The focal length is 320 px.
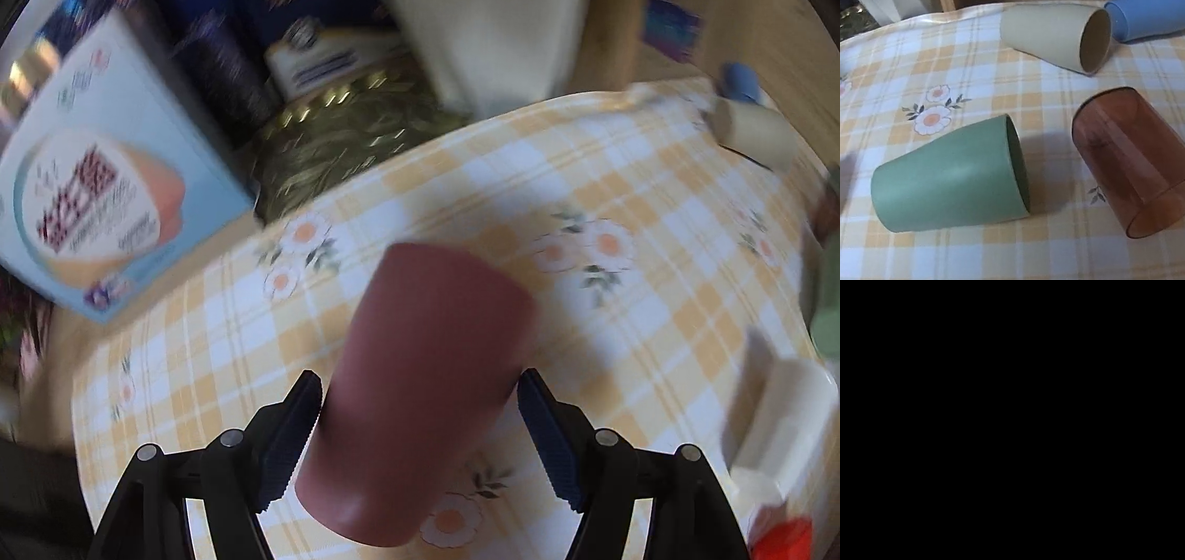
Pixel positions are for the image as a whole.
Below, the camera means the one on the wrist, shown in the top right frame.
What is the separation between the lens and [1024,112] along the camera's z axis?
29.8 cm

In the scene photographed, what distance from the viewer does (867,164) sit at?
0.291 metres

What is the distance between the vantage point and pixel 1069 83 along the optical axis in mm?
317

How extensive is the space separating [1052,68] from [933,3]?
0.804ft

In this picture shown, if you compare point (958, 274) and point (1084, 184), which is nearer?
point (958, 274)

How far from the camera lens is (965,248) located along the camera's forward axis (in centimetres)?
22.3

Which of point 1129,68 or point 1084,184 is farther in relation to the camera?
point 1129,68

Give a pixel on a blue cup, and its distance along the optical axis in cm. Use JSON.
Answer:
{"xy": [1156, 10], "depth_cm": 32.0}

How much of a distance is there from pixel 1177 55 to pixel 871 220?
368 mm

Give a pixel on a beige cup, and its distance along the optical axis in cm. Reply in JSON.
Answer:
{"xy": [1053, 35], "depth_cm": 29.5}

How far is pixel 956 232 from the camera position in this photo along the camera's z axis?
232mm

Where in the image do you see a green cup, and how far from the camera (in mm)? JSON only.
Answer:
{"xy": [950, 179], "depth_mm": 192}

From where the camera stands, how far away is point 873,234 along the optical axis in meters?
0.242

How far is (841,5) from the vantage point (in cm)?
62.5

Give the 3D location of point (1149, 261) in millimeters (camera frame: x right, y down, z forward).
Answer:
(95, 84, 195)

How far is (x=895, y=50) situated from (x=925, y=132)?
0.569ft

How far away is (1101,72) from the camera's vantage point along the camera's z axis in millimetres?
323

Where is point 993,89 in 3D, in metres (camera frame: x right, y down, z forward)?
(-0.020, -0.052, 0.326)

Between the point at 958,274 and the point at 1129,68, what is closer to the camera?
the point at 958,274

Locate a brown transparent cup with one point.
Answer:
(1141,164)

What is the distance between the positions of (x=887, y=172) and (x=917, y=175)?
0.028 meters
